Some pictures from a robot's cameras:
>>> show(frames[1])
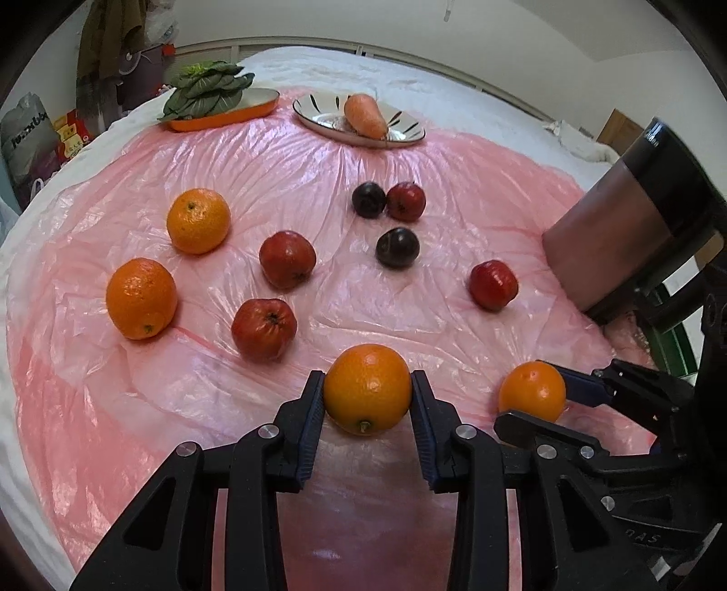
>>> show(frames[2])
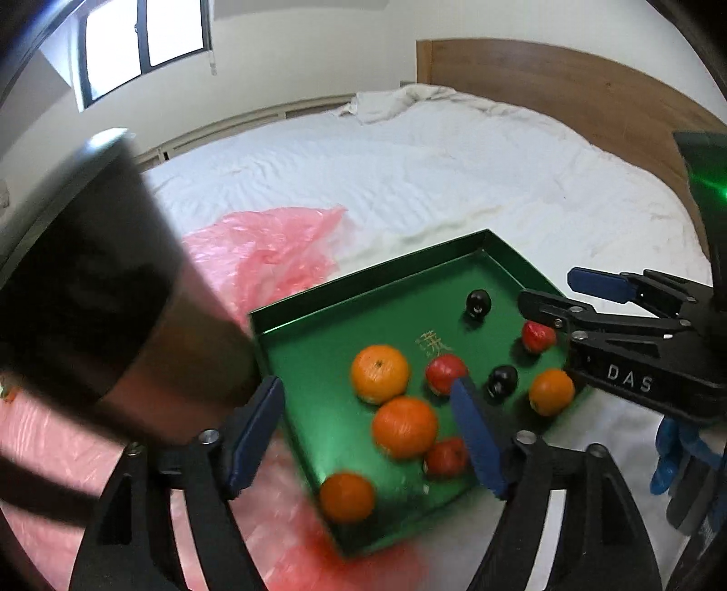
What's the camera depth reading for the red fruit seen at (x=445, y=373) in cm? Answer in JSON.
{"result_cm": 20.2}
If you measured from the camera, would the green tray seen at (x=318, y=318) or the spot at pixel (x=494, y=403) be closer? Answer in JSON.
{"result": "spot at pixel (x=494, y=403)"}
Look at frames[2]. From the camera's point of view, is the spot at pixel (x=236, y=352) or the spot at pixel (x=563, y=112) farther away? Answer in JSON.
{"result": "spot at pixel (x=563, y=112)"}
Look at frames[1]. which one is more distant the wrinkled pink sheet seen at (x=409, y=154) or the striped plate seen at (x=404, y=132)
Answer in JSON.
{"result": "striped plate"}
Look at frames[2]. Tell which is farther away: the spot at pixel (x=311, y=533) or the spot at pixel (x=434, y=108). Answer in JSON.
{"result": "spot at pixel (x=434, y=108)"}
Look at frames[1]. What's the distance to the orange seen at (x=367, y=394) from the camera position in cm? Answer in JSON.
{"result_cm": 9.9}
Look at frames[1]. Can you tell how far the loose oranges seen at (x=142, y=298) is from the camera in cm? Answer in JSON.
{"result_cm": 10.7}
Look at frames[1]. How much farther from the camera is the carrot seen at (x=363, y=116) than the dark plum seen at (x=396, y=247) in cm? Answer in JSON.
{"result_cm": 9.6}
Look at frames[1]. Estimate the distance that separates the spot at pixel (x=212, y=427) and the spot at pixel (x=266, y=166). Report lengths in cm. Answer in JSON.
{"result_cm": 21.1}
